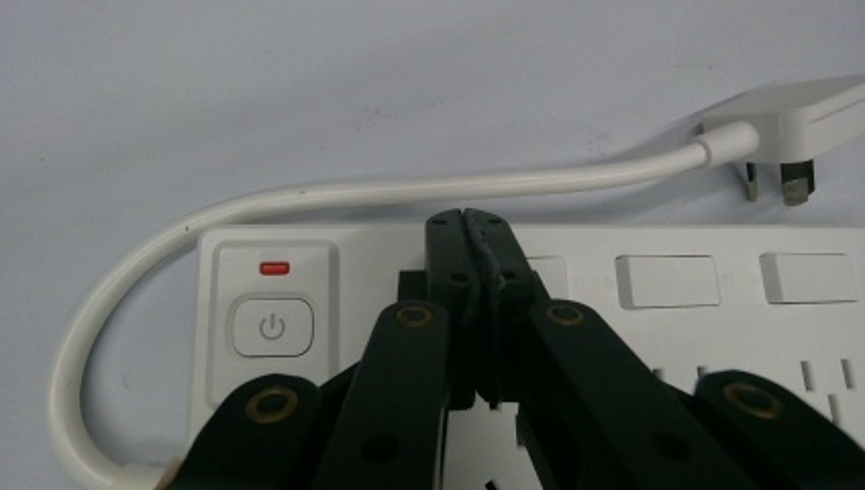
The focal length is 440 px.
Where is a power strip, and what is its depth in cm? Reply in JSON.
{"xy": [719, 299], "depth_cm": 11.8}
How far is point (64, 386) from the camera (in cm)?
11.0
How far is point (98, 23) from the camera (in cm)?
13.6
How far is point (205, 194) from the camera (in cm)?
13.1
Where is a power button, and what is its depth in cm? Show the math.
Pixel: (272, 325)
Edge pixels: (233, 327), (313, 327)
Size in the image = 313 − 233 = 80 px
Real size ≈ 1.8 cm
Distance = focal length × real size ÷ size in the image = 440 × 1.8 ÷ 80 = 9.9 cm
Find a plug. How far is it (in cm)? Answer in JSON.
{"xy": [806, 115], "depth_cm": 12.2}
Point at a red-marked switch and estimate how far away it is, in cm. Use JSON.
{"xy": [272, 268], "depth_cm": 10.4}
